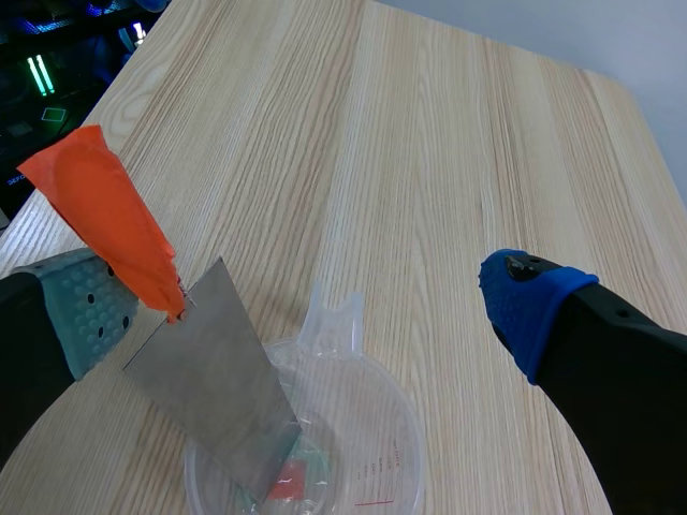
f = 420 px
Compare the depth of the point at [655, 40] and the point at [350, 487]. Which is farther? point at [655, 40]
What's the as-the-crow-flies distance from the point at [59, 127] to the point at [129, 75] in millimeters? Digits only. 732
what is distance between the point at [244, 191] and the point at [667, 322]
(Unit: millimeters) Digits only. 368
Find the distance between the point at [129, 75] and the camera. (Unit: millimeters) Digits only. 369
Let me know the depth of the point at [59, 127]. (Unit: millimeters) Digits only. 929
